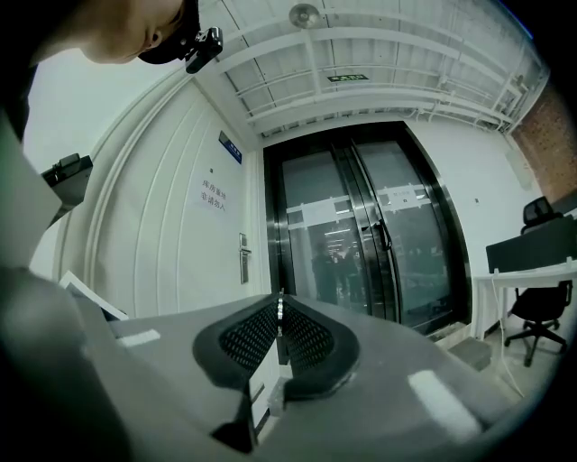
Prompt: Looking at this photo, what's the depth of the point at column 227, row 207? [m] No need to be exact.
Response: about 0.81 m

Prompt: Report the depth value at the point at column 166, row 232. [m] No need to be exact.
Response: about 0.41 m

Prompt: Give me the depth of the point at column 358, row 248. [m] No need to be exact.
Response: about 1.10 m

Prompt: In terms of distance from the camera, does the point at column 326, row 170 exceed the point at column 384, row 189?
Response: yes

